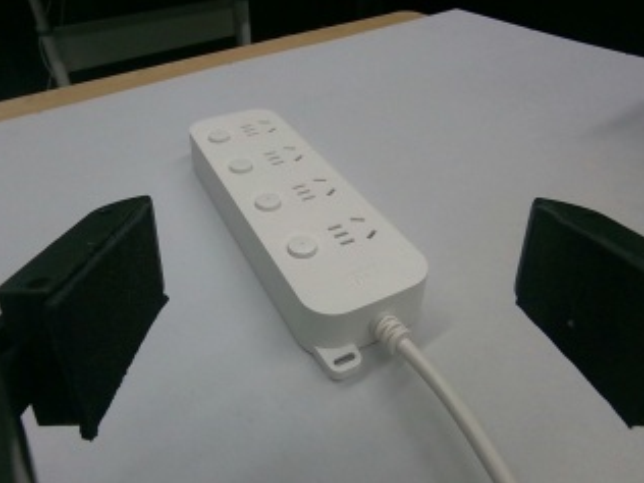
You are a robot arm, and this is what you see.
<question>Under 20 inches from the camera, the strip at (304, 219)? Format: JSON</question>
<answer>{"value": true}</answer>
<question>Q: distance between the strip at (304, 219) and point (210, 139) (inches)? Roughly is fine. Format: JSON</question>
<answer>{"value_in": 4}</answer>
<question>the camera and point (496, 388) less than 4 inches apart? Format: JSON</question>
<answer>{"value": false}</answer>
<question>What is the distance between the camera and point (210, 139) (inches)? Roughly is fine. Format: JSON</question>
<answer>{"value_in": 12}</answer>
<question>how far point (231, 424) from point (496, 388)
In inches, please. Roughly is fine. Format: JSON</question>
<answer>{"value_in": 5}</answer>
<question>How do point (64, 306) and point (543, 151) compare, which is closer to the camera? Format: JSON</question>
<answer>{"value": "point (64, 306)"}</answer>
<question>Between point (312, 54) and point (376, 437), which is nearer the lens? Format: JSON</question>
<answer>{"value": "point (376, 437)"}</answer>
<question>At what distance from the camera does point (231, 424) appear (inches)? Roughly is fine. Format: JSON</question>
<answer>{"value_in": 7}</answer>
